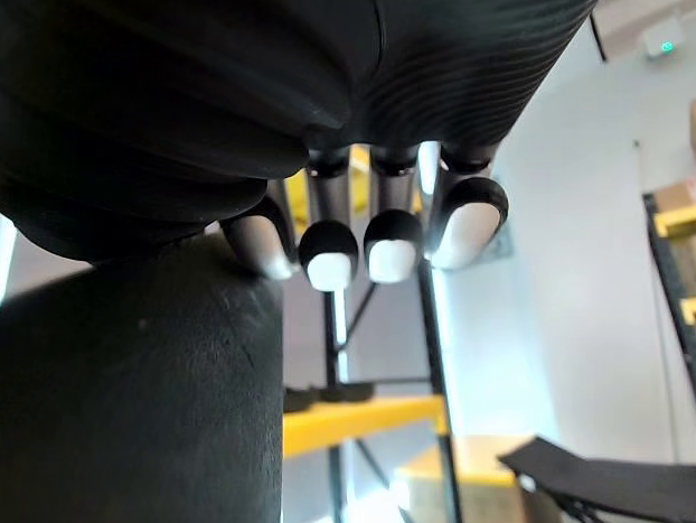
What is the distance between the camera and the spot at 234,500?
3.4 inches
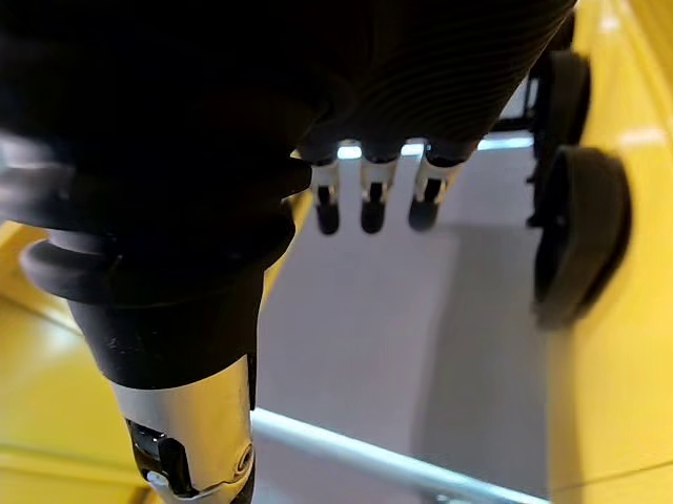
What is the distance between the camera and the spot at 217,363?
3.0 inches
